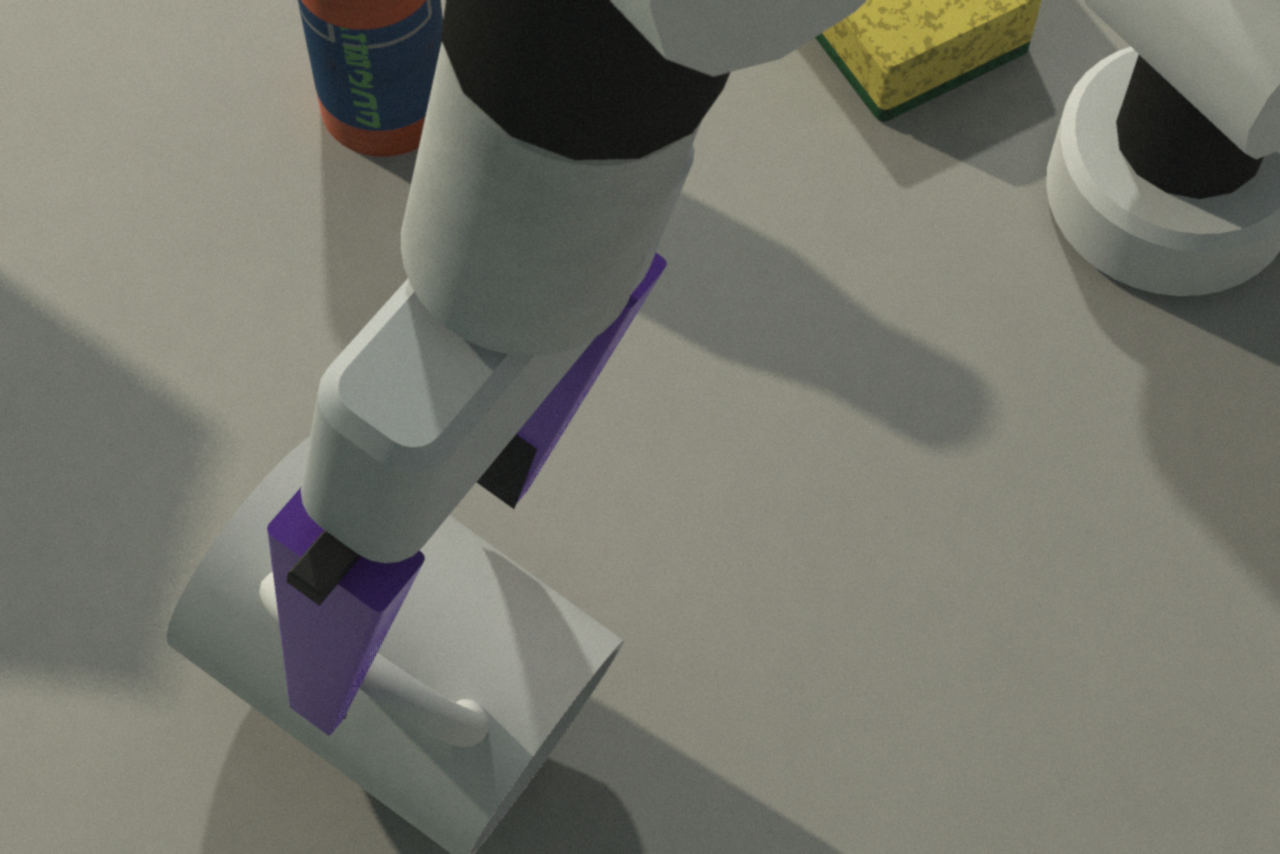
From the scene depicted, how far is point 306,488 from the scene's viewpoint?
1.461 feet

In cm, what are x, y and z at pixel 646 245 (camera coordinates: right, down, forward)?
(0.1, -3.3, 40.4)

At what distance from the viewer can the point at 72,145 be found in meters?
0.756

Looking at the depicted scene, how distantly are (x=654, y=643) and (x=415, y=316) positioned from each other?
0.270 m

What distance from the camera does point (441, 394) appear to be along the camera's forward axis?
0.417 meters

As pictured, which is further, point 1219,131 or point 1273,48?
point 1219,131

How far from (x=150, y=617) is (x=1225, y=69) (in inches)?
13.88

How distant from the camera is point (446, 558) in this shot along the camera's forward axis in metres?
0.597

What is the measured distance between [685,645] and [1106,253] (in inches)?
7.41

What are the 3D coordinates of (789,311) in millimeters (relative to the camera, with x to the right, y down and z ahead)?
(48, -37, 728)

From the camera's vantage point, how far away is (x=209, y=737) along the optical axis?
66.0 centimetres

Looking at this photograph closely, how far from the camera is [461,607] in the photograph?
589mm

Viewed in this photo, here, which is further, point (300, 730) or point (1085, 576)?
point (1085, 576)

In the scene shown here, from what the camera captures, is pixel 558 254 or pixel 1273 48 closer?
pixel 558 254

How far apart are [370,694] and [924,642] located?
0.198m

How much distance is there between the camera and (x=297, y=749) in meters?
0.659

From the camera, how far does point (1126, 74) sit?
2.395 ft
